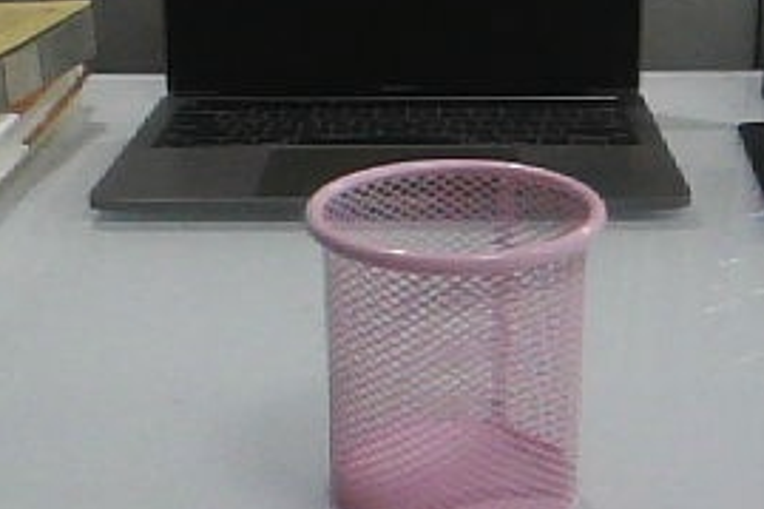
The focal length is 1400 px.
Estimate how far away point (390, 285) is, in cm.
38.9
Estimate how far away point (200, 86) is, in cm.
88.3
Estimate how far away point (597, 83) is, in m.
0.877
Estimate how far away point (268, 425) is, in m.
0.509
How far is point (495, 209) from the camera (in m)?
0.457
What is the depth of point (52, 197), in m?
0.752
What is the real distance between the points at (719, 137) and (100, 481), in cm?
48.6
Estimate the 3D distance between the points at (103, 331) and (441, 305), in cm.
24.2
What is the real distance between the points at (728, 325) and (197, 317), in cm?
22.6
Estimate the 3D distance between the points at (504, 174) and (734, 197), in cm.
31.6
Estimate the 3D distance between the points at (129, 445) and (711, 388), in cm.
21.7
